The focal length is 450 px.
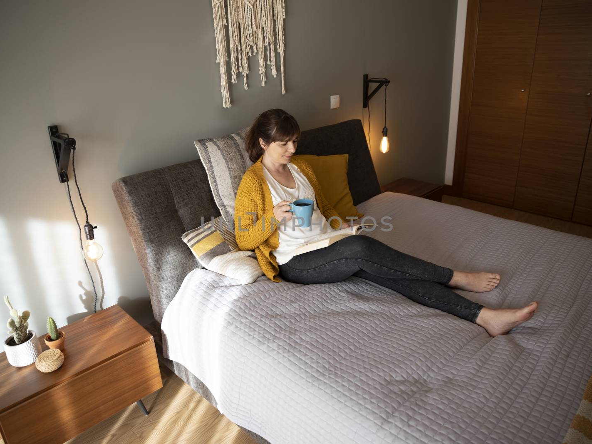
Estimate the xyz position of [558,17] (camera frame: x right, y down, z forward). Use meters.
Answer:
(1.86, -1.45, 3.20)

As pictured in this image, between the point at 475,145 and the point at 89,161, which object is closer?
the point at 89,161

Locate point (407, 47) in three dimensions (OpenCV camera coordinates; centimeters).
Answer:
(82, -128, 331)

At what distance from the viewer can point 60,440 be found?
5.31 feet

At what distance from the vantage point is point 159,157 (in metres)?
2.11

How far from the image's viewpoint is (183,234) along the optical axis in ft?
6.35

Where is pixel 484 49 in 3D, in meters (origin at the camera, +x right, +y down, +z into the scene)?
(1.51, -1.39, 3.63)

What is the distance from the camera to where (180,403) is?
1988 millimetres

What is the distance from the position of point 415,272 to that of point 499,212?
2.42m

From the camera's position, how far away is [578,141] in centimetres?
334

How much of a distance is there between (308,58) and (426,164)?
1702 millimetres

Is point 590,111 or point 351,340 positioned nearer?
point 351,340

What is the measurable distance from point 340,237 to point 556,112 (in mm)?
2521

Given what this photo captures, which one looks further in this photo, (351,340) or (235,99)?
(235,99)

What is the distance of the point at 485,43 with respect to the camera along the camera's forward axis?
3606 millimetres

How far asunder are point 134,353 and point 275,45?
1.71 m

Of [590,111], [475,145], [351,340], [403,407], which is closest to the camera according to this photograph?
[403,407]

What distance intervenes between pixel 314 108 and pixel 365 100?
50cm

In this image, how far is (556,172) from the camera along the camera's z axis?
3511 millimetres

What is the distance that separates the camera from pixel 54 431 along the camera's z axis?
159 cm

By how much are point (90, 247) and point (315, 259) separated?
3.01 ft

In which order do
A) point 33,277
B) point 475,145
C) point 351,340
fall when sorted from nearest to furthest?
point 351,340 → point 33,277 → point 475,145

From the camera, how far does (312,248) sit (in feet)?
5.96
